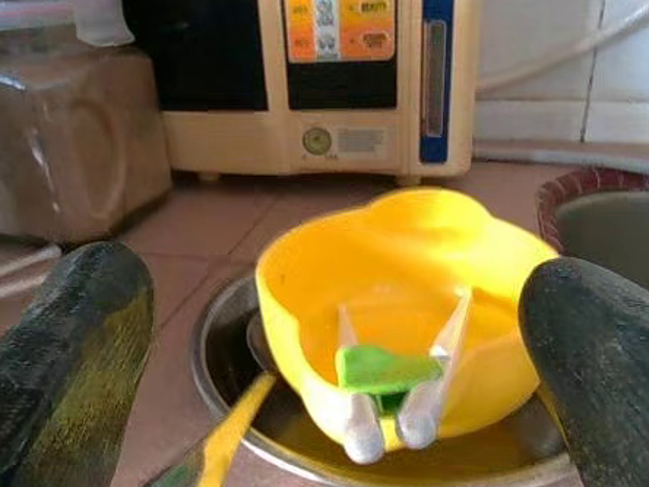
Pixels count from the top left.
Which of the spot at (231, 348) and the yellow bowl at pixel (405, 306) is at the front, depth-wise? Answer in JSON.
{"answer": "spot at (231, 348)"}

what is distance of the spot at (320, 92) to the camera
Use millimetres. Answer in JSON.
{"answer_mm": 383}

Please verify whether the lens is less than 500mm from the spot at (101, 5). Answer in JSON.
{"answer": true}

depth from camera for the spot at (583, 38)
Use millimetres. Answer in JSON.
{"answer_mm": 485}

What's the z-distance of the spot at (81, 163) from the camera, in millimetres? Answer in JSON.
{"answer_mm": 336}

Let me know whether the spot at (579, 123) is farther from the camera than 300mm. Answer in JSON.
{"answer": true}

